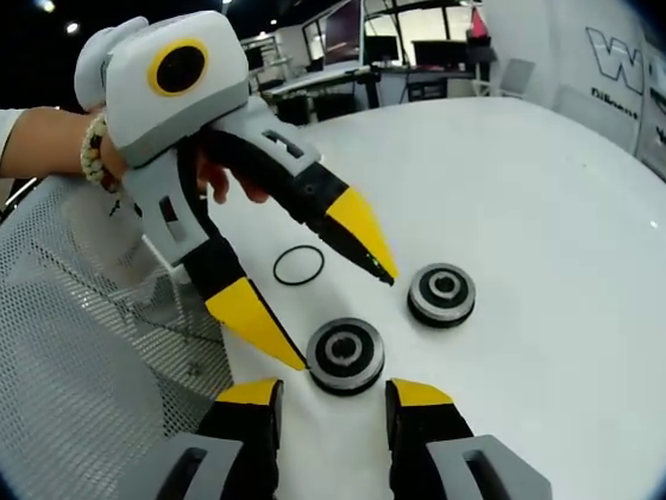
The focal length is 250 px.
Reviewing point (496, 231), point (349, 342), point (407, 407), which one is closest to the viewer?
point (407, 407)

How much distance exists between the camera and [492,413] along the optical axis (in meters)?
0.10

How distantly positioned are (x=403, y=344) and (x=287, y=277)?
0.339ft

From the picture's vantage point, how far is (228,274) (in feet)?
0.33

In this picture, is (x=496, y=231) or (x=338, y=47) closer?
(x=496, y=231)

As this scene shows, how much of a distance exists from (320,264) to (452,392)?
13.4 centimetres

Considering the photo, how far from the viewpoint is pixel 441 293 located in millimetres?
135

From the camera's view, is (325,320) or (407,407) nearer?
(407,407)

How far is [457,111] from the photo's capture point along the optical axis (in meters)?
0.49

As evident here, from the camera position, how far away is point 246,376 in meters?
0.14

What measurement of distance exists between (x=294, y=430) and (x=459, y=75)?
234.1 cm

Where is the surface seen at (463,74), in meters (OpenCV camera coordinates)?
(1.078, -1.472, 1.508)

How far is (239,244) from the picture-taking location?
0.24 meters

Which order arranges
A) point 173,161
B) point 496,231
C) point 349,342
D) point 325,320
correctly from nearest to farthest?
1. point 173,161
2. point 349,342
3. point 325,320
4. point 496,231

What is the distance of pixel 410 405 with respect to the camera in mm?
71

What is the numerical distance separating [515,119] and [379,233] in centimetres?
61.5

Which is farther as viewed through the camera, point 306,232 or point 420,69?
point 420,69

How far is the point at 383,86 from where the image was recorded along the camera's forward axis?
1565 mm

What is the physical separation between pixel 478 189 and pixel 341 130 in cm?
30.4

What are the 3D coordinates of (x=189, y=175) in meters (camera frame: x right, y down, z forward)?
(-0.073, -0.038, 0.110)

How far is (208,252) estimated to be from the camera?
0.326ft

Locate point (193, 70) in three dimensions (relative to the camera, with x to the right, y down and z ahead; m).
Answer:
(-0.062, -0.079, 0.077)

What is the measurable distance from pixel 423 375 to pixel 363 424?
0.143 feet
